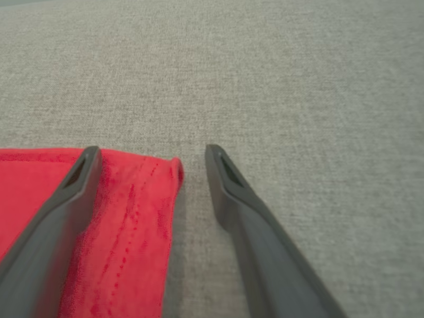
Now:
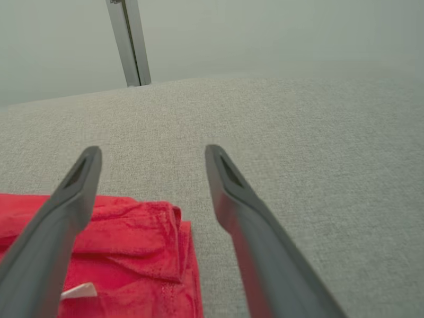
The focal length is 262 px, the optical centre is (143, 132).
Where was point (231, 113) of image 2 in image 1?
[309, 77]
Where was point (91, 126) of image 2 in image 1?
[2, 78]
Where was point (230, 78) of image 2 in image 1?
out of view
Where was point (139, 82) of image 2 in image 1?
out of view
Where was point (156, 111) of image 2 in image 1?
[137, 54]
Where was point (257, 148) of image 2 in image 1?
[392, 215]
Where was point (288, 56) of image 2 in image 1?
out of view
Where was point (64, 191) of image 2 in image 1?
on the gripper
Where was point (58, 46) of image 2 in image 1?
out of view
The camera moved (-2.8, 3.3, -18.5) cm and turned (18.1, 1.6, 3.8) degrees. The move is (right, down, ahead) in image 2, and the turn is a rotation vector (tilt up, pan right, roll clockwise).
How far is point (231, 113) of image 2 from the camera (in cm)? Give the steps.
Same point in image 1: (309, 77)
Lens distortion: small
Without the rotation = (309, 77) rotated by (-18.1, -1.6, -3.8) degrees = (294, 151)
Shift in x = 294 - 231 = 63 px
Pixels from centre = 294 - 143 = 151 px
Depth = (focal length · move right - pixels from centre · move ahead) / shift = (262 · (-2.8) - 151 · (-18.5)) / 63 = (-733.6 - (-2793.5)) / 63 = 2059.9 / 63 = 32.7 cm
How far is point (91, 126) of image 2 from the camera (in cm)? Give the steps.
Same point in image 1: (2, 78)
Lens distortion: small
Without the rotation = (2, 78) rotated by (-18.1, -1.6, -3.8) degrees = (-7, 171)
Shift in x = -7 - 91 = -98 px
Pixels from centre = -7 - 143 = -150 px
Depth = (focal length · move right - pixels from centre · move ahead) / shift = (262 · (-2.8) - (-150) · (-18.5)) / (-98) = (-733.6 - 2775) / (-98) = -3508.6 / (-98) = 35.8 cm
